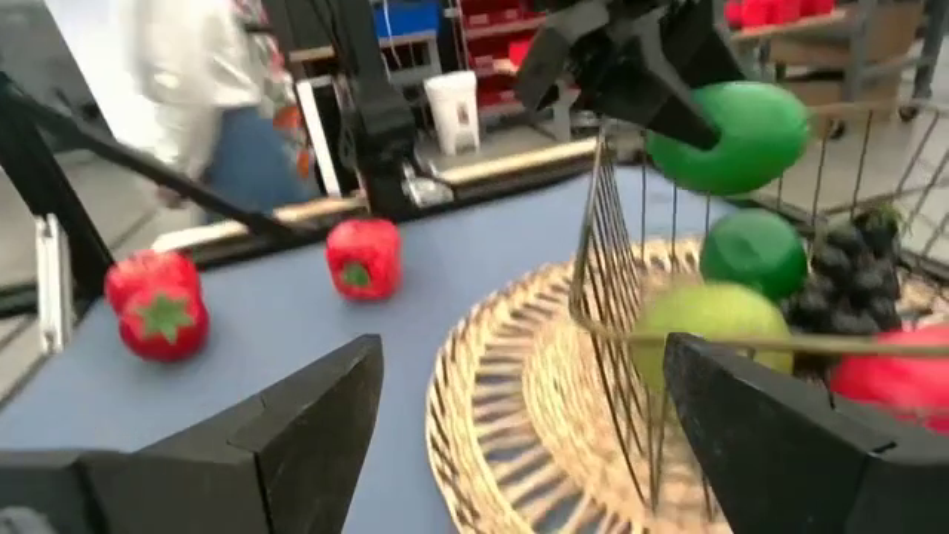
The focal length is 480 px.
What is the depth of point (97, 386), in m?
0.402
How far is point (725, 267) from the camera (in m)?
0.327
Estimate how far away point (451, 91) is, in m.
3.407
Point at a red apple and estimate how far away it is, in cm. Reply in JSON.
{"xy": [897, 383], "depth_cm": 19.5}
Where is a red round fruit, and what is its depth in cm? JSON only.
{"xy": [163, 319], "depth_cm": 39.5}
